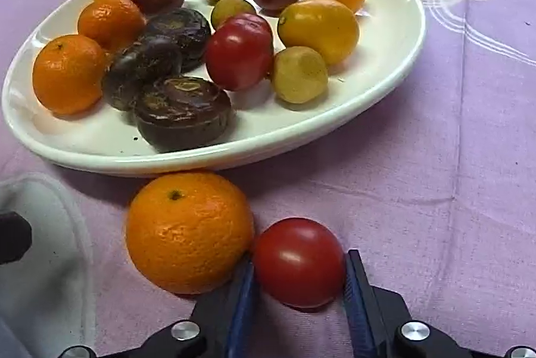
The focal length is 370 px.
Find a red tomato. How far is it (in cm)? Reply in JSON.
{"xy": [299, 261], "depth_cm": 10.7}
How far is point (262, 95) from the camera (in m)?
0.177
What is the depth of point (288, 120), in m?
0.166
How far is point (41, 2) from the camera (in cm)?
31.8
